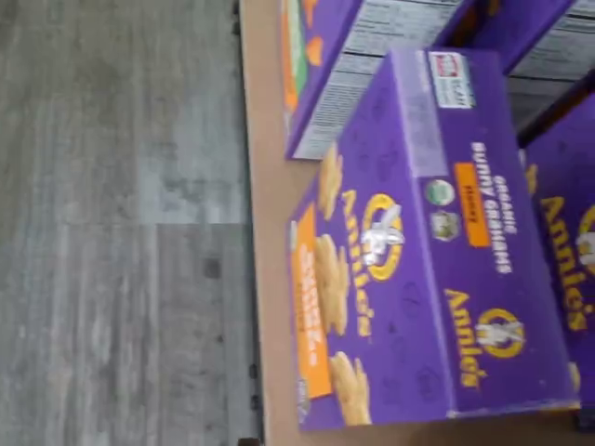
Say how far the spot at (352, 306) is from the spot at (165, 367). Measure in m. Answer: ~0.213 meters
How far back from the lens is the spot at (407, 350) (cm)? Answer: ~19.8 centimeters
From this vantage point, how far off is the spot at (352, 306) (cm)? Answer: ~24.9 centimeters
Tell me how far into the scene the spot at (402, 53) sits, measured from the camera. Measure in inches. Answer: ~8.4 inches
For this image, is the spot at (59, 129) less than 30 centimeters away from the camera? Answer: no
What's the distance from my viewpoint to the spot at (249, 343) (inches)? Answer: ~17.0 inches
